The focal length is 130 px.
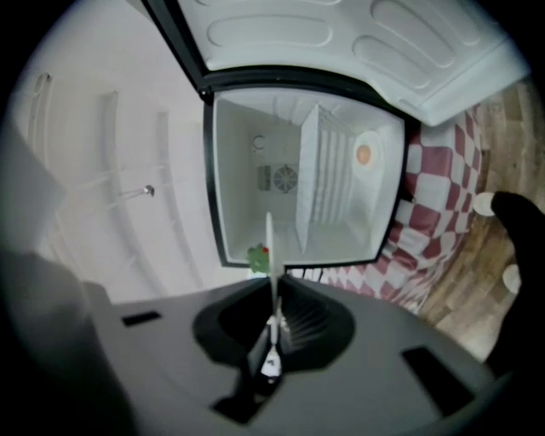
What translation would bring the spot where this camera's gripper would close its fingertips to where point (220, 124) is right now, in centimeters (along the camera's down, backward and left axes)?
(-22.4, -9.8, 9.6)

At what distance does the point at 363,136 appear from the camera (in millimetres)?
315

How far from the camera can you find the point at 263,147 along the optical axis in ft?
1.286

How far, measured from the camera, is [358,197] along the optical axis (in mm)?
389

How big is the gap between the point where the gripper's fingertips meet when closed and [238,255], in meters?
0.228

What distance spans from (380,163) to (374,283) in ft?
1.230

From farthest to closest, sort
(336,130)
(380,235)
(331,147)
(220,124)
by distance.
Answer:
(331,147) > (336,130) > (380,235) > (220,124)

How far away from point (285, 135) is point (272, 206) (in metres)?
0.246

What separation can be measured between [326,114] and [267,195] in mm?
303

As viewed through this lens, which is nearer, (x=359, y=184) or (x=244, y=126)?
(x=244, y=126)

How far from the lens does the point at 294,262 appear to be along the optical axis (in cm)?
30.4

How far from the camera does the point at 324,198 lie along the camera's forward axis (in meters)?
0.457

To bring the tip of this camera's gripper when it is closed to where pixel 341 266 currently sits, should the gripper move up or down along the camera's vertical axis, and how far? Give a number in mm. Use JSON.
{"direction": "down", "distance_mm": 87}

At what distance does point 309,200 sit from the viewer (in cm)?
27.9

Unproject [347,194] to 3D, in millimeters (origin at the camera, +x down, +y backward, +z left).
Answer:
(-76, -447, -276)

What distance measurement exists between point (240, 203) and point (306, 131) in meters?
0.263

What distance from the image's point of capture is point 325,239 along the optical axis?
389 mm

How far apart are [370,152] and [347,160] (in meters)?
0.108

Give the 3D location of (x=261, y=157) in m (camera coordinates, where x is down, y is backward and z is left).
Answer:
(-0.188, -0.404, 0.047)

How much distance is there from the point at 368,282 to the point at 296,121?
1.872 ft

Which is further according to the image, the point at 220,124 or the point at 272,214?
the point at 272,214

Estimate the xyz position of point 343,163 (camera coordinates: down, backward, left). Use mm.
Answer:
(-181, -410, -244)

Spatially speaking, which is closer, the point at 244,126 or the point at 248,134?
the point at 244,126

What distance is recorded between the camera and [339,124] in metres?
0.291

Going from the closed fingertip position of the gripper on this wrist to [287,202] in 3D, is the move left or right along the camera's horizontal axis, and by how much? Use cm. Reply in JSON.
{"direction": "right", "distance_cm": 5.1}

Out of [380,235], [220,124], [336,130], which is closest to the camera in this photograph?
[220,124]

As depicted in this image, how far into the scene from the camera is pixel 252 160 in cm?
40.7
